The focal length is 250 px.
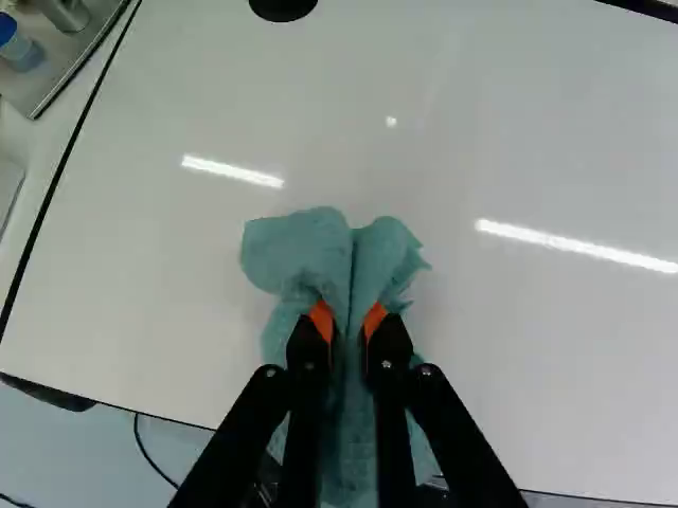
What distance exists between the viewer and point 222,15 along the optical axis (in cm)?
28.6

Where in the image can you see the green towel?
[302, 249]

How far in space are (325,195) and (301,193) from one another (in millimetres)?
24

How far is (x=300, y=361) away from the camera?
11.8 centimetres

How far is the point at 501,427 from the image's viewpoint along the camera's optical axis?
0.22m

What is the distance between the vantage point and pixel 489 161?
26.6 centimetres

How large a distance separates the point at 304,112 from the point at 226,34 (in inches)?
5.34

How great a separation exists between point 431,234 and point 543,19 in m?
0.33

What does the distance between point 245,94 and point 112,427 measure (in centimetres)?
124.9

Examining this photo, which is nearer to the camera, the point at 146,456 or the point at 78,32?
the point at 78,32

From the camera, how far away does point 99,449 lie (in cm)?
88.2

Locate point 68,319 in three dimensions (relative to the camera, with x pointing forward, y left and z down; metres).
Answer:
(0.216, 0.246, 0.049)

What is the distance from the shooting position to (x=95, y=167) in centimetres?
24.2

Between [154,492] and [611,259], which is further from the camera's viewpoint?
[154,492]

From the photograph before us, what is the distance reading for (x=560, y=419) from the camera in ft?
0.72

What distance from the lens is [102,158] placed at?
0.24 m

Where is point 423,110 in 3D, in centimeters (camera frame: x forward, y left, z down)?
(27.5, -8.2, -16.8)
